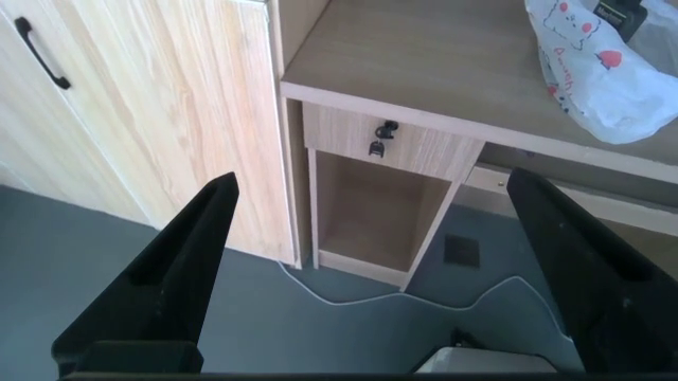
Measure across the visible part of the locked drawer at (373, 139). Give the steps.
Real size ≈ 26.0 cm
Edge pixels: (304, 124), (464, 160)
Size in pixels = √((464 − 304)² + (160 − 124)²) = 164 px
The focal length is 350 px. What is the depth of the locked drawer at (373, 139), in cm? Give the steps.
Distance from the camera = focal length × real size ÷ size in pixels = 350 × 26.0 ÷ 164 = 55.5 cm
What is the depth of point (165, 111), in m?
0.601
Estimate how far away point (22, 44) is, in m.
0.561
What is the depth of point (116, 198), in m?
0.904
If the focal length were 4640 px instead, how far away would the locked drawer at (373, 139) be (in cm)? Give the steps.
Distance from the camera = focal length × real size ÷ size in pixels = 4640 × 26.0 ÷ 164 = 735.6 cm
